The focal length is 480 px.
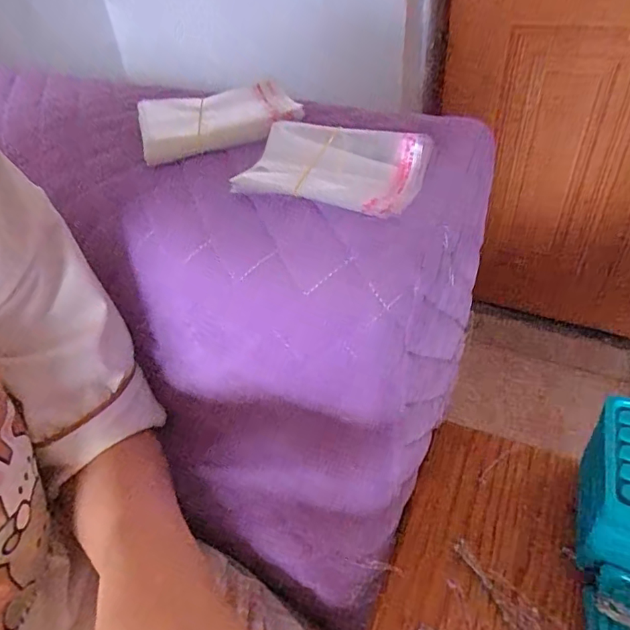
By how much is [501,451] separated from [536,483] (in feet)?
0.120

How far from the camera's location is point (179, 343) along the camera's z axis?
1.033 feet

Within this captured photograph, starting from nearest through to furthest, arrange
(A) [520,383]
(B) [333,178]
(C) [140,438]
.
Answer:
1. (B) [333,178]
2. (C) [140,438]
3. (A) [520,383]

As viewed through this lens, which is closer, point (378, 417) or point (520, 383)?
point (378, 417)

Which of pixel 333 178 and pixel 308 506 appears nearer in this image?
pixel 333 178

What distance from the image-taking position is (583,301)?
1235mm

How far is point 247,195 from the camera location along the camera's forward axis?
28.6cm

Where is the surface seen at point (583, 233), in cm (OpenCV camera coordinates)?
(63.5, -19.2, 114.5)

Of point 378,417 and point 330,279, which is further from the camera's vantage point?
point 378,417

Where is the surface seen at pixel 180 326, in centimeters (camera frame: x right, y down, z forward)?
(-8.6, 0.7, 30.8)

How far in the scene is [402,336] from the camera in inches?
9.95

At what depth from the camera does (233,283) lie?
27.2 cm

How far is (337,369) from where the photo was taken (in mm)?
262

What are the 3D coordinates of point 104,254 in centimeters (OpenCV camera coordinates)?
(-13.6, -3.9, 31.2)

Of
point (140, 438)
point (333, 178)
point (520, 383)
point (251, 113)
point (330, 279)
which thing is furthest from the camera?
point (520, 383)

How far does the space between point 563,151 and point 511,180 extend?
121 millimetres

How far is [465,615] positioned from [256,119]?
1.198ft

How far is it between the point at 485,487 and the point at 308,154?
293 millimetres

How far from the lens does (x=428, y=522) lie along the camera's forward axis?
14.61 inches

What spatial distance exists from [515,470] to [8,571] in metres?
0.355

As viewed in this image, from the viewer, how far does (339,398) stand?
272 mm

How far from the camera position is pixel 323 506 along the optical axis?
32.3cm

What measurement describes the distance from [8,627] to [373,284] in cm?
24.3
